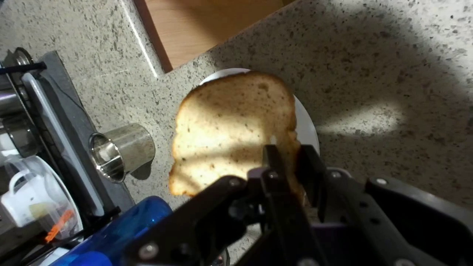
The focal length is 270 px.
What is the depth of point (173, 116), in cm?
48.2
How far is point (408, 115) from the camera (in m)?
0.295
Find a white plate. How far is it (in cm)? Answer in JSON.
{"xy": [308, 137], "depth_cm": 34.9}
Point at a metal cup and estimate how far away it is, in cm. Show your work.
Position in the image: (122, 147)
Opposite edges: (92, 161), (154, 146)
Apparent span = √((154 - 92)² + (161 - 146)²) = 64 px
True span ≈ 11.7 cm
Depth = focal length · true span / apparent span = 270 · 11.7 / 64 = 49.4 cm
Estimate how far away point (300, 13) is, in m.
0.316
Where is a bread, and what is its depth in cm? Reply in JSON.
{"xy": [237, 112], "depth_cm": 17.5}
